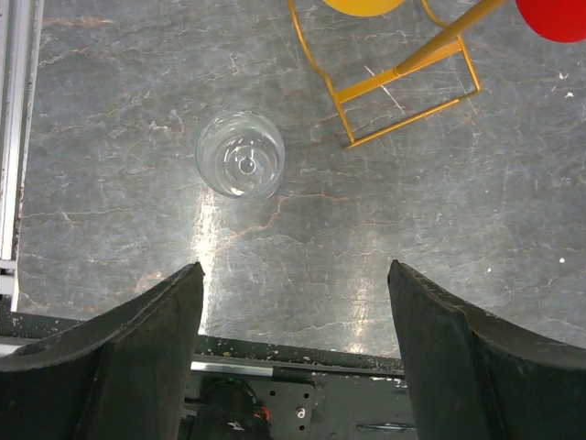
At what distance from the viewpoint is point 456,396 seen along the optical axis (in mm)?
86

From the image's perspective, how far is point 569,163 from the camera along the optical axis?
1.563ft

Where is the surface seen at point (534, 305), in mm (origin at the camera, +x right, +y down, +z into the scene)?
(304, 108, 489)

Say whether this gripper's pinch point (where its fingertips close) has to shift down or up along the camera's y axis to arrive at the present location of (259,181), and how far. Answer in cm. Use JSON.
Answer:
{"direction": "up", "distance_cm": 4.9}

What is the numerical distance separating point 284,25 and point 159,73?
0.477ft

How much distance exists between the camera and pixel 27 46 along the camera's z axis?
16.58 inches

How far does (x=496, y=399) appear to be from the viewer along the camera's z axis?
0.068 m

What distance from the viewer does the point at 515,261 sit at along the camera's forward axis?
48.2 centimetres

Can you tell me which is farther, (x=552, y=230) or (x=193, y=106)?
(x=552, y=230)

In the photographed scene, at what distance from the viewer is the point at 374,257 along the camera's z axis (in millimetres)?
466

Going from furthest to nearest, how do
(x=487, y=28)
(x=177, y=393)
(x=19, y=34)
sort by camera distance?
(x=487, y=28) → (x=19, y=34) → (x=177, y=393)

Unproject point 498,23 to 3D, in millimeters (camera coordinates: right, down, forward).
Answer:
(240, -229, 454)

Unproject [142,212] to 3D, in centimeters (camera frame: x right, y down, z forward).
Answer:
(-16.6, -0.9, 44.0)

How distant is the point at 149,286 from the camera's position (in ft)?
1.470

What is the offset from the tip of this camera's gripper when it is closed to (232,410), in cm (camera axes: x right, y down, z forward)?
(-5.9, 16.0, 22.4)

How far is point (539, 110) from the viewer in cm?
46.7

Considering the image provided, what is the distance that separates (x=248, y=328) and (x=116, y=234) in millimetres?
182

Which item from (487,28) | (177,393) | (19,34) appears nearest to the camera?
(177,393)

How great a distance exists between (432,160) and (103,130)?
1.216ft

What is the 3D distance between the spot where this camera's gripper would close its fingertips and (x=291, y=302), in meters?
0.323

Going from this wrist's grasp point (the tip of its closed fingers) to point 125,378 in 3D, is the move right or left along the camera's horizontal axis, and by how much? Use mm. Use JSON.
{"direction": "left", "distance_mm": 36}

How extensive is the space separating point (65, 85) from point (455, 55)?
1.420 ft

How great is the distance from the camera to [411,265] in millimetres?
471

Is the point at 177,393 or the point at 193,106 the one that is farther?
the point at 193,106

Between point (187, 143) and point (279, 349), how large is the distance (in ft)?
0.851

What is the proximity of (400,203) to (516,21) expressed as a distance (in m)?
0.253

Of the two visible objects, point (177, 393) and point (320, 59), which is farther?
point (320, 59)
